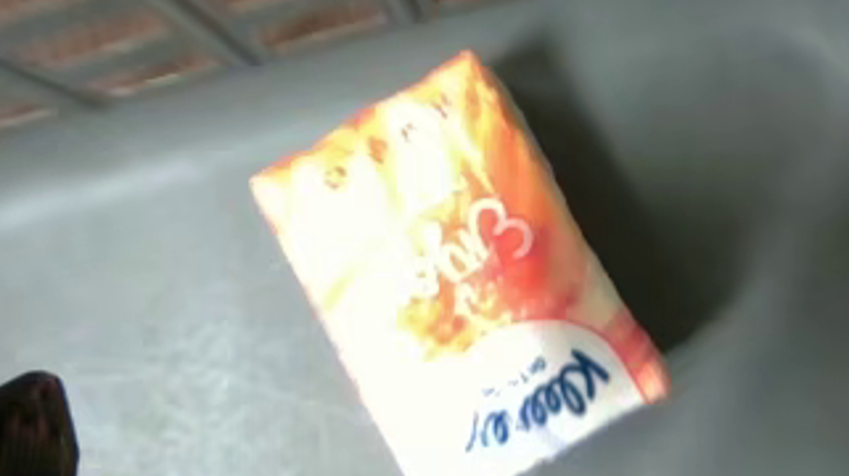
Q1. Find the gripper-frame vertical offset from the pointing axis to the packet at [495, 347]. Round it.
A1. down: 3 cm

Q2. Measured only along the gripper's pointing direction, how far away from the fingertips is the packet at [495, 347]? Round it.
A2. 5 cm

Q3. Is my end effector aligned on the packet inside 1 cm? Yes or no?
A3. no

